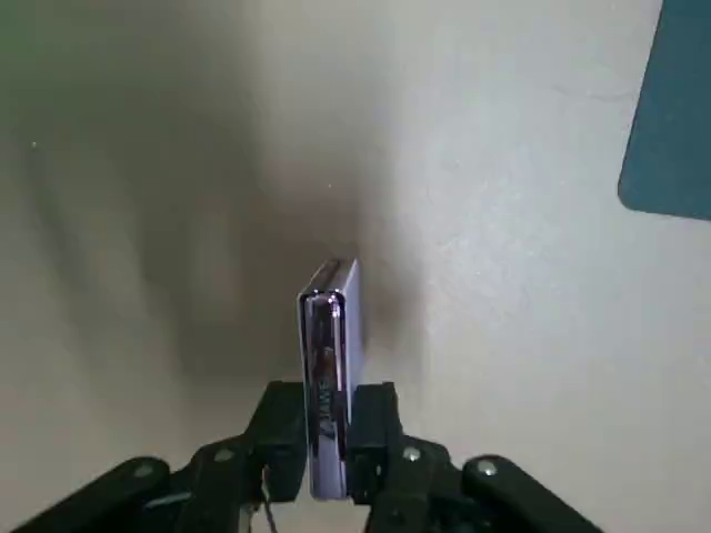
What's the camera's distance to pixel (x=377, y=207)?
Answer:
21.3 cm
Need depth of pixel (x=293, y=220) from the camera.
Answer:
21.6 cm
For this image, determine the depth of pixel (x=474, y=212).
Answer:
21.1 cm
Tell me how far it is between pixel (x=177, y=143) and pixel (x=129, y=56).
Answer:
4.6 cm
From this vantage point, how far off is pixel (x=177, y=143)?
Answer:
21.3 cm
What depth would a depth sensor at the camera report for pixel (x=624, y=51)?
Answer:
19.5 cm
